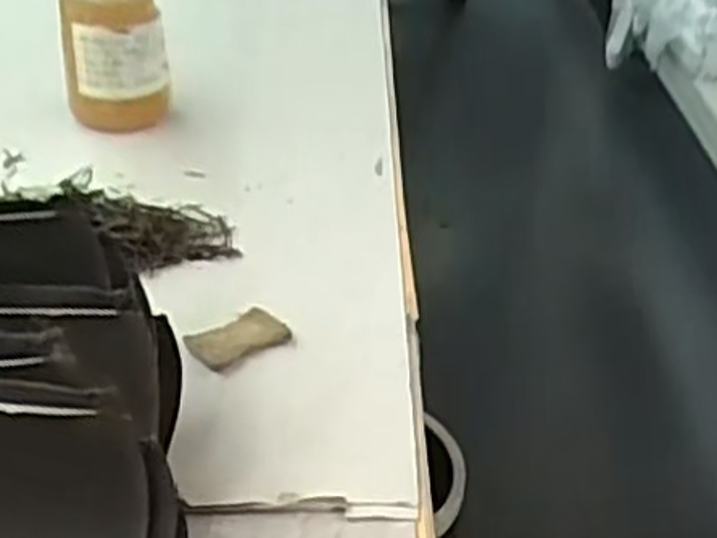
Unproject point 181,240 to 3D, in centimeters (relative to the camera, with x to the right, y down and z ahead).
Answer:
(-9.9, -1.4, 60.1)

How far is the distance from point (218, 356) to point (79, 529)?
18.7cm

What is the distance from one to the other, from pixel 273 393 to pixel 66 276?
0.404ft

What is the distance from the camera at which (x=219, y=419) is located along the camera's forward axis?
0.485 metres

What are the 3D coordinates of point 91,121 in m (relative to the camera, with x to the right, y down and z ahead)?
(-0.172, -0.093, 0.708)

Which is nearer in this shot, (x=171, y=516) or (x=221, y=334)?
(x=171, y=516)

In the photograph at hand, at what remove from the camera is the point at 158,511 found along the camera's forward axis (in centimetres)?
34.4

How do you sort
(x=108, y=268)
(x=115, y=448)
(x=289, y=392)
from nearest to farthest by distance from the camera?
(x=115, y=448)
(x=108, y=268)
(x=289, y=392)

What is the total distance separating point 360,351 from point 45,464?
0.236 meters

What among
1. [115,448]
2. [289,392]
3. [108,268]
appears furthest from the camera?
[289,392]

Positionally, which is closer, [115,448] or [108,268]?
[115,448]

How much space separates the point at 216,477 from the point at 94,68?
34.0cm

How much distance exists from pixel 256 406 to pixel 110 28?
0.290 m

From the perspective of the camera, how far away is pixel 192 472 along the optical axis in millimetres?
443

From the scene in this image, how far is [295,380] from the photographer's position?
1.701 ft

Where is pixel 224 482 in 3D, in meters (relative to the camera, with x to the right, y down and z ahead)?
(-0.057, 0.092, 0.447)

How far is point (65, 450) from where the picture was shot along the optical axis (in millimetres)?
328

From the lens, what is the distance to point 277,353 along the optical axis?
0.527 m

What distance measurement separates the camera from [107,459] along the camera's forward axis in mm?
330

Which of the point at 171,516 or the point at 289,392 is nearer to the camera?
the point at 171,516

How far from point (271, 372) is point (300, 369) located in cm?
1.5

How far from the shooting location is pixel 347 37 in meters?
0.831

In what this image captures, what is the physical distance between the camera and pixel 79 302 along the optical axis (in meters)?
0.428
